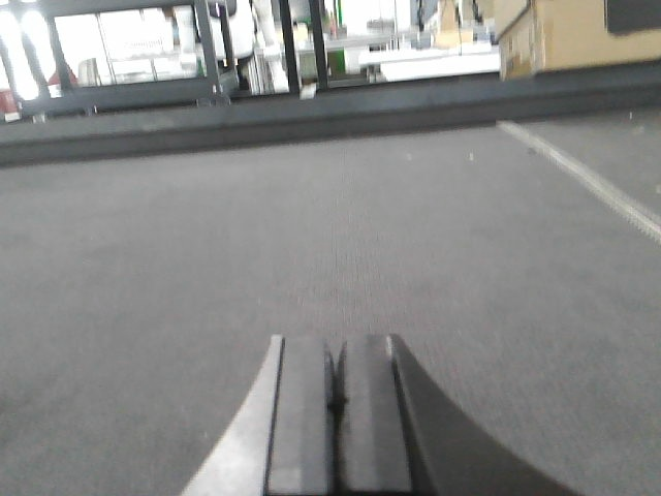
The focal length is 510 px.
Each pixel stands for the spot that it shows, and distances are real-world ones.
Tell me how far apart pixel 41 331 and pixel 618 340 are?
438 mm

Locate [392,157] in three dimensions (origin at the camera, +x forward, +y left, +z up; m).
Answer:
(0.801, -0.099, 0.115)

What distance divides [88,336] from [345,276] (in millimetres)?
217

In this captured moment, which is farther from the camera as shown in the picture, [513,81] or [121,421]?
[513,81]

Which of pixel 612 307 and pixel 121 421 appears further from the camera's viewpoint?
pixel 612 307

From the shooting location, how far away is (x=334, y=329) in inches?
15.11

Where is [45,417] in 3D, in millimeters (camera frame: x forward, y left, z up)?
(325, 179, -118)

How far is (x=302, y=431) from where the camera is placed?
84mm

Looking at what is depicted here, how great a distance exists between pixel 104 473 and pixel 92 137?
83.1 centimetres

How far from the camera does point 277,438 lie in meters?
0.082

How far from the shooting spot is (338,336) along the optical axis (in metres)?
0.375

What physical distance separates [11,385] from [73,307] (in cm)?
10.5

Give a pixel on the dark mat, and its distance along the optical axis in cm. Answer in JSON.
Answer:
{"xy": [156, 280], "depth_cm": 49.2}

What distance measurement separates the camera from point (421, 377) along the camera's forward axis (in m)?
0.099

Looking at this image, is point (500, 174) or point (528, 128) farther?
point (528, 128)

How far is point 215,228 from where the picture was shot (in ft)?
1.975

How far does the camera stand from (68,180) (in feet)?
2.838

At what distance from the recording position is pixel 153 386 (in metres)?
0.344
